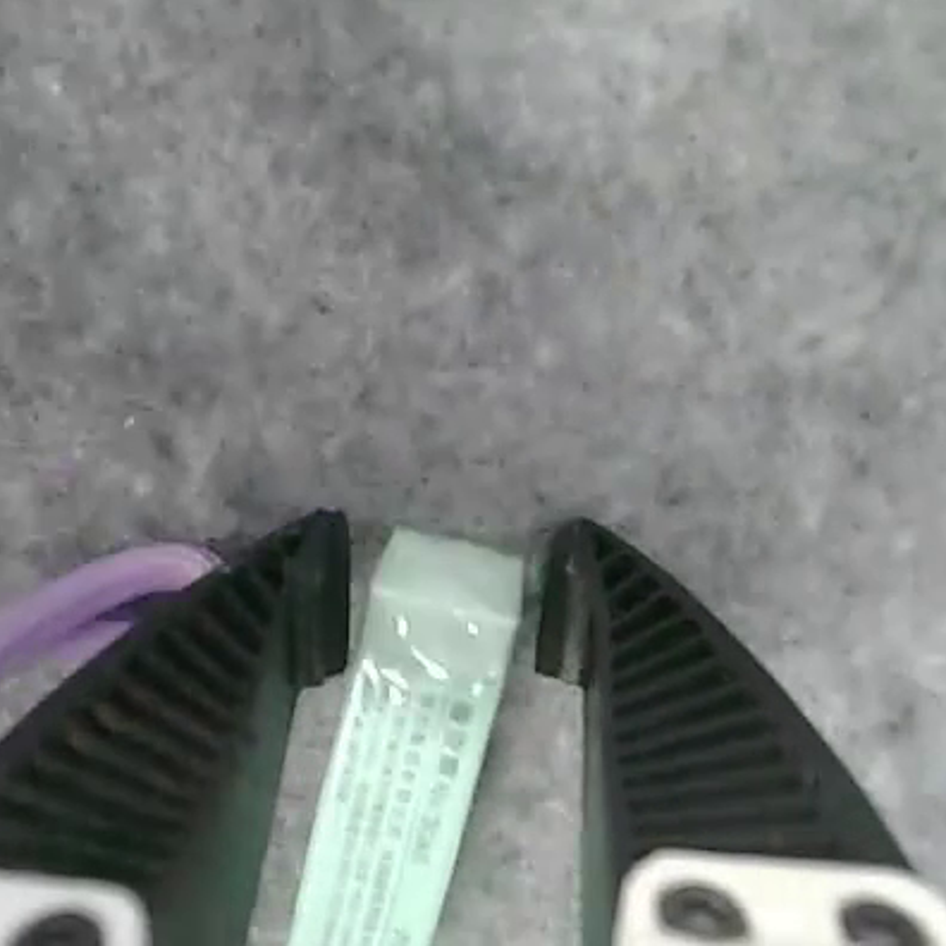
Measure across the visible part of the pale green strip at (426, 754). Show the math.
Physical size: about 1.6 cm
Endpoints: (338, 732), (482, 768)
Size in the image = sqrt((482 - 338)^2 + (768 - 732)^2) = 148 px
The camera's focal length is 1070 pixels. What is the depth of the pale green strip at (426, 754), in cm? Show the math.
Distance from the camera = focal length * physical size / size in the image = 1070 * 1.6 / 148 = 11.6 cm
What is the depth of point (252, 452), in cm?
12.1
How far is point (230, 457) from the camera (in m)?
0.122
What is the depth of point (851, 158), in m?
0.107
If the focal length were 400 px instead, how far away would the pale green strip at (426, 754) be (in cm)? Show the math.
Distance from the camera = focal length * physical size / size in the image = 400 * 1.6 / 148 = 4.3 cm
